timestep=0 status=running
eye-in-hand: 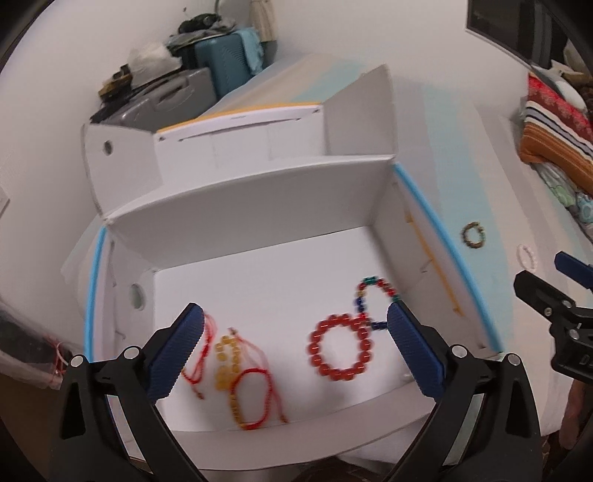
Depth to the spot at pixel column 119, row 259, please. 20.6 cm
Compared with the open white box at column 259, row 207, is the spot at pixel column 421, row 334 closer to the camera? yes
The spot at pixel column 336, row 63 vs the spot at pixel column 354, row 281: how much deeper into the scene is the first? 55.7 cm
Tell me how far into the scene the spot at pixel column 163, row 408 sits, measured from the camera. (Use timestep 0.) 18.5 cm
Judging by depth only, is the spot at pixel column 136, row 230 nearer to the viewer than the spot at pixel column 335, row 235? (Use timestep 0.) yes
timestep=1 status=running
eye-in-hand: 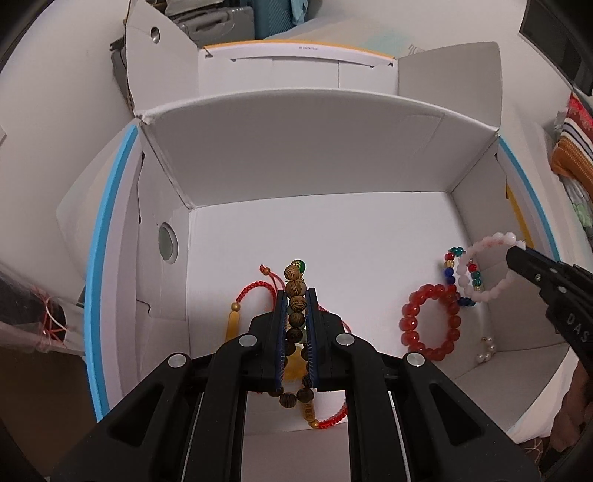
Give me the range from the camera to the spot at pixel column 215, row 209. 22.2 cm
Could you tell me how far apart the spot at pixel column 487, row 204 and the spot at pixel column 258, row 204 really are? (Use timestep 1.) 26.2 cm
